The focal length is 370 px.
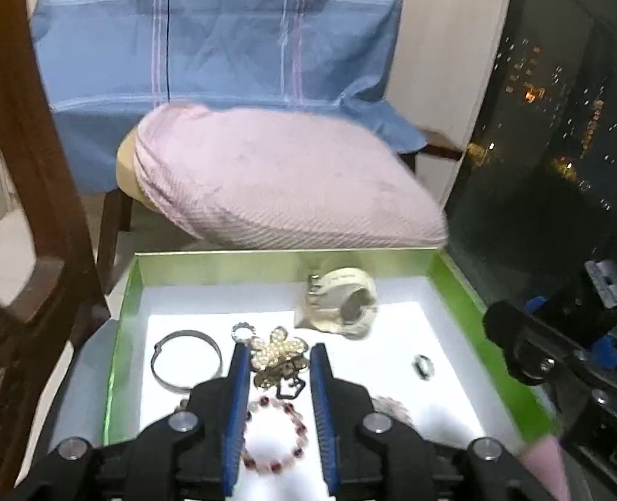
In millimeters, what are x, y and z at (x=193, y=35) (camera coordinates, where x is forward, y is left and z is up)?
(730, 263, 518)

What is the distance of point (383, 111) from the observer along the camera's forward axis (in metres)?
0.876

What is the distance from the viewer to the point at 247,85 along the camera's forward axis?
2.674 ft

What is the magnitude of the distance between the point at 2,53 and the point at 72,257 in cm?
14.5

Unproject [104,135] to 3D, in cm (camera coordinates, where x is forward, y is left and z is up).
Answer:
(66.3, 43.3, 25.2)

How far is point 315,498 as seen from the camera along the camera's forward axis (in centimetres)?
20.0

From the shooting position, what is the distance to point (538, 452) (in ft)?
0.770

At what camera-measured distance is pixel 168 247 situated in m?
0.980

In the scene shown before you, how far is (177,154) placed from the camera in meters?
0.383

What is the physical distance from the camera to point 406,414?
25.8cm

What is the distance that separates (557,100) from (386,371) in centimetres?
90.9

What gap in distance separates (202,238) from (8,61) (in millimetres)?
250

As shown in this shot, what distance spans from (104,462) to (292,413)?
0.204 meters

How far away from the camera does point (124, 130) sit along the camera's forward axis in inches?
26.59

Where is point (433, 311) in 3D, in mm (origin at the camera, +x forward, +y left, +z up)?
(339, -123, -58)

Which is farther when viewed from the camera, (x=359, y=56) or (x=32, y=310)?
(x=359, y=56)

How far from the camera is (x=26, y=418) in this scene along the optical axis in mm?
137

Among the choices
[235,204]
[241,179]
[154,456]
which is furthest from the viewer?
[241,179]

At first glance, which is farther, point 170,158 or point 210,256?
point 170,158

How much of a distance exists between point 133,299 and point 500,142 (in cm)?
110.7

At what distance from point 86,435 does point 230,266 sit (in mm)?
170

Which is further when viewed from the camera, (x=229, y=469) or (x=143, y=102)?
(x=143, y=102)

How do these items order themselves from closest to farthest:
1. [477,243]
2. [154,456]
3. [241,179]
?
1. [154,456]
2. [241,179]
3. [477,243]
